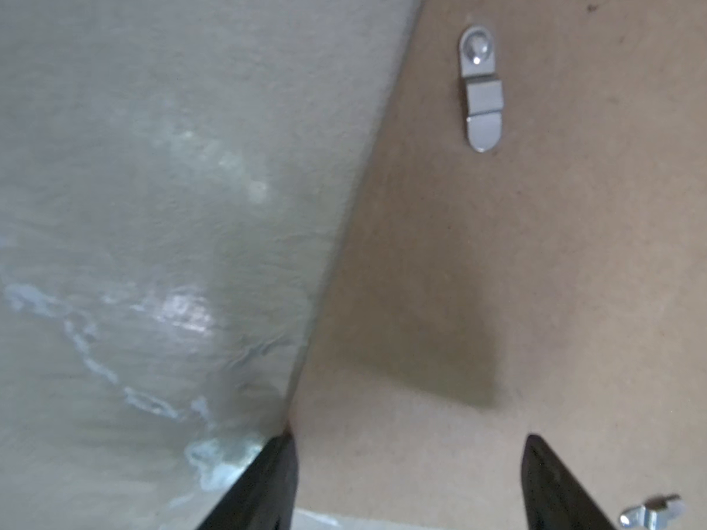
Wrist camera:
### how to center the jaws on the metal clip seen at (x=477, y=41)? left or right, up or down, how much
I need it in centimeters.
Translate 1.6 cm right and 8.4 cm up.

### Distance and direction, both horizontal and vertical, from the gripper's aim to the brown hardboard backing sheet seen at (x=692, y=285)? I need it in centimeters.
That's 7.9 cm right and 2.8 cm up.

### Along the line the hand is pointing, how far ahead of the fingertips does the metal clip seen at (x=477, y=41) lie? I need it in centimeters.
2.9 cm.

